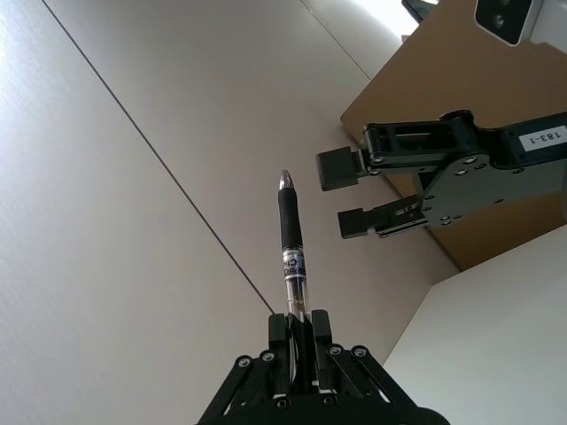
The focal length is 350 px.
Input: How do the pen located at (290,240) and the spot at (252,64) compare, which is closer to the camera?
[a] the pen located at (290,240) [b] the spot at (252,64)
Output: a
Input: Identify the one closer to the camera: the spot at (230,336) or the spot at (390,43).
[a] the spot at (230,336) [b] the spot at (390,43)
Output: a
Input: What depth would a depth sensor at the camera report for the spot at (92,126)?
[a] 60.1 cm [b] 126.1 cm
Output: a
Input: Next, the distance between the pen located at (290,240) and the spot at (390,43).
[a] 151.9 cm [b] 88.5 cm
Output: a
Input: What's the z-distance of the spot at (143,229) from the camera?
[a] 26.3 cm [b] 12.4 cm [c] 55.8 cm
Output: c
Input: For this photo, is the spot at (422,233) or the spot at (502,346) closer to the camera?
[a] the spot at (502,346) [b] the spot at (422,233)
Output: a
